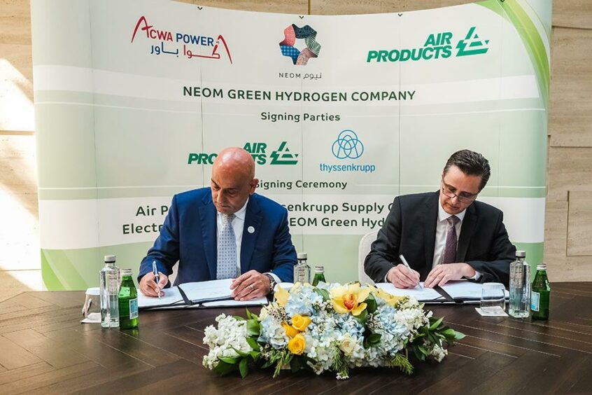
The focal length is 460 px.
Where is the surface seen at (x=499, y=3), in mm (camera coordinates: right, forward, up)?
(1426, 3252, 1363)

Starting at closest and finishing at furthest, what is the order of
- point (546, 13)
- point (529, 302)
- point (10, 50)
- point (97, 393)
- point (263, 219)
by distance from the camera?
point (97, 393) → point (529, 302) → point (263, 219) → point (546, 13) → point (10, 50)

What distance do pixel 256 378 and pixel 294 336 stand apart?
6.3 inches

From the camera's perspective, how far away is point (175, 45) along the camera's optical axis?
325 centimetres

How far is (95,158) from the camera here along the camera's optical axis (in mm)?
3039

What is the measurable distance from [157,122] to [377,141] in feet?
5.28

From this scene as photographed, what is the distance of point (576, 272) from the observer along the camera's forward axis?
4.47 m

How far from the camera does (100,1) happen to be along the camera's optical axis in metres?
2.99

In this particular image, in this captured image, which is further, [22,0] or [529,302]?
[22,0]

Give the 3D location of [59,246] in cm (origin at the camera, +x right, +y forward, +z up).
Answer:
(-152, 298, -31)

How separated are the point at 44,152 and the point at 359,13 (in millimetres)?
2759

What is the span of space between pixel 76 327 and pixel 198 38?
2.28 m

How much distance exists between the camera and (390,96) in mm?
3473

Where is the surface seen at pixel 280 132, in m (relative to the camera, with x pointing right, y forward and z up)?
(-0.11, 3.49, 0.49)

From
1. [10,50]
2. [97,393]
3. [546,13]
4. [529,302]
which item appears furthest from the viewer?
[10,50]

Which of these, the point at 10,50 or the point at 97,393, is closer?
the point at 97,393

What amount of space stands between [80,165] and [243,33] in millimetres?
1468

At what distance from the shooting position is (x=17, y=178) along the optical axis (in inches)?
153

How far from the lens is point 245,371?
1.26 meters

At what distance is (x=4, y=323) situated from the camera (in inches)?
69.2

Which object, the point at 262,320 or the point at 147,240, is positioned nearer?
the point at 262,320

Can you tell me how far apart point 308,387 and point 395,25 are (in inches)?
115

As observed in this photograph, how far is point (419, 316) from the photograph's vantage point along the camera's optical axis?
130cm
